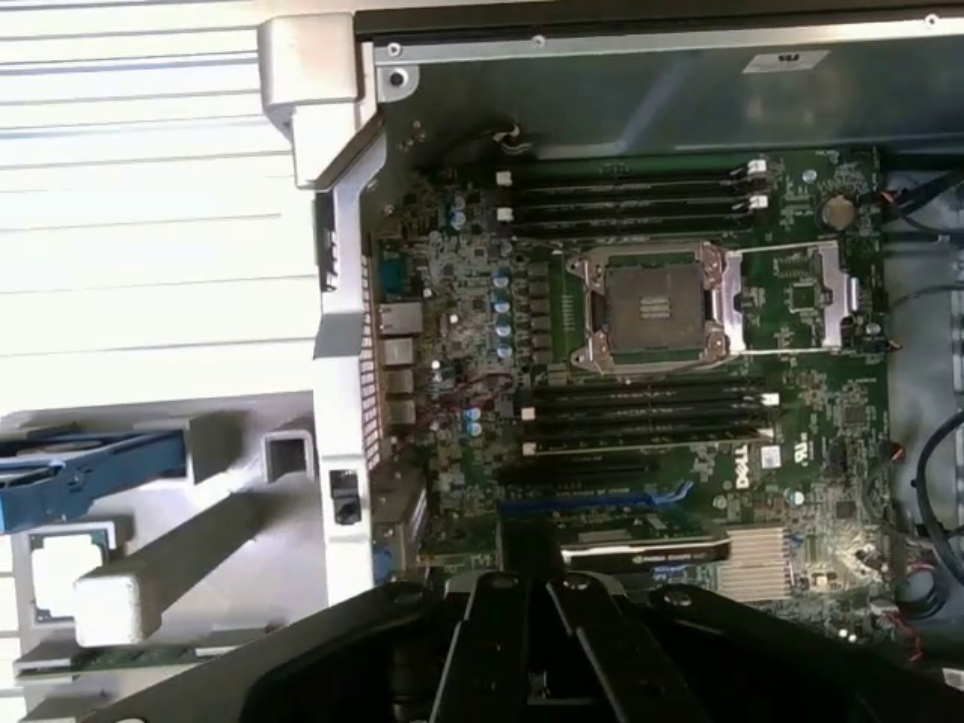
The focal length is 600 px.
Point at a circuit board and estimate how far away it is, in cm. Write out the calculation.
Location: (643, 365)
Opposite edges: (389, 411), (886, 390)
Size in pixels = sqrt((886 - 389)**2 + (411 - 390)**2) = 497 px
Physical size ~ 30.1 cm
Distance = focal length * physical size / size in pixels = 600 * 30.1 / 497 = 36.3 cm
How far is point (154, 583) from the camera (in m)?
0.248
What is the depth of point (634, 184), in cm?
35.2
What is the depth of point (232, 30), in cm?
37.0
